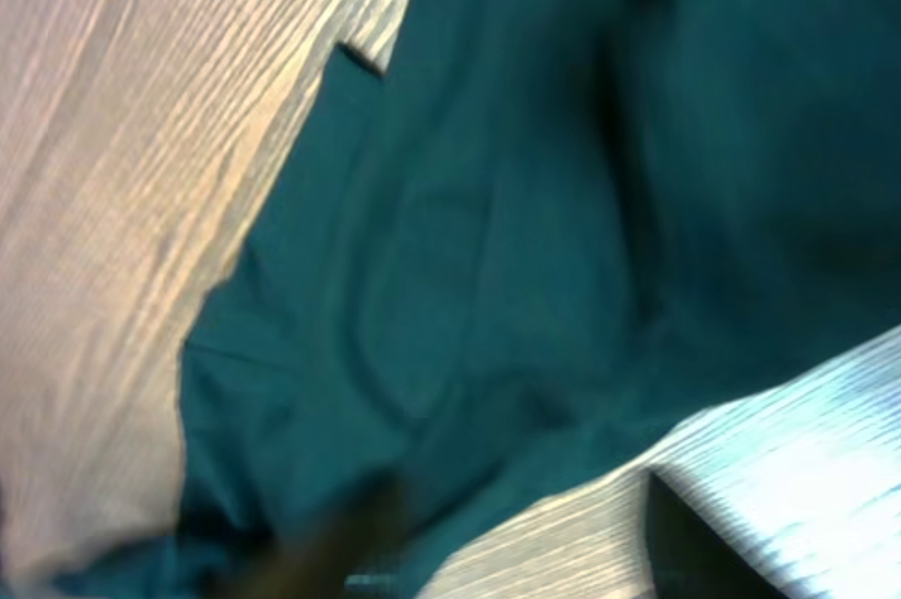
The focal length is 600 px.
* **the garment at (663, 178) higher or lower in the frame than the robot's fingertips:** Higher.
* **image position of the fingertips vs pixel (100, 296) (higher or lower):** Lower.
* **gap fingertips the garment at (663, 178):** 6.0 inches.
